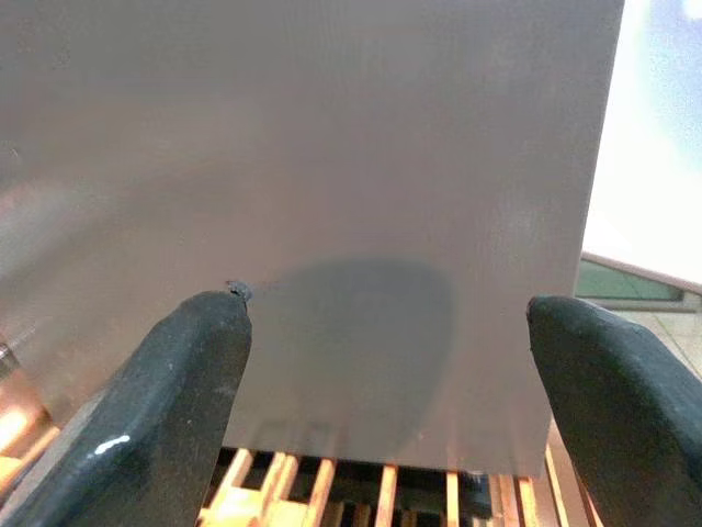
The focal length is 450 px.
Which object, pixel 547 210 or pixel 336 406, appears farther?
pixel 336 406

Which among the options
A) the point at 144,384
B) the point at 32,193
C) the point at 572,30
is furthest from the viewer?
the point at 32,193

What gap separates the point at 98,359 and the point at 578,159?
356mm

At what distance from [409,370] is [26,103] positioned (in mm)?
269

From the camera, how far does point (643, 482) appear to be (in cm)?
6.3

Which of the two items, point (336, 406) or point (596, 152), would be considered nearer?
point (596, 152)

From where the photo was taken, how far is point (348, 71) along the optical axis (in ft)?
0.673

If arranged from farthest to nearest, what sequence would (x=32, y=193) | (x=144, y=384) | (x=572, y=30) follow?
(x=32, y=193) → (x=572, y=30) → (x=144, y=384)

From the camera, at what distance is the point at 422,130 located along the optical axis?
0.211m

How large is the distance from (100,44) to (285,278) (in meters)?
0.152

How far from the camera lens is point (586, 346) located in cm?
7.8

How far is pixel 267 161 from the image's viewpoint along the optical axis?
0.235 metres

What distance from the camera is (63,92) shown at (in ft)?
0.783

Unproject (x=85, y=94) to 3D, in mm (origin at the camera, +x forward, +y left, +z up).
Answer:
(237, 142, 90)

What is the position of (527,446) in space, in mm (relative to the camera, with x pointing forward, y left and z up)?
(302, -118, -123)

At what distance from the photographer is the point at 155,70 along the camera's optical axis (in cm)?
22.3

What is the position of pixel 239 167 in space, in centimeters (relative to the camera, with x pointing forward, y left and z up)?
(23.9, 6.1, 5.2)

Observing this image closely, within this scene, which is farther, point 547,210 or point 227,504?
point 227,504

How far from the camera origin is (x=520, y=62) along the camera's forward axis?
0.189 meters

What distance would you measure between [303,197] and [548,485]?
0.256m

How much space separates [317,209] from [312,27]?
87mm

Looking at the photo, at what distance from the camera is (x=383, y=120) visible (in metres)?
0.213

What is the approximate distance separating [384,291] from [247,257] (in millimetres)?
84
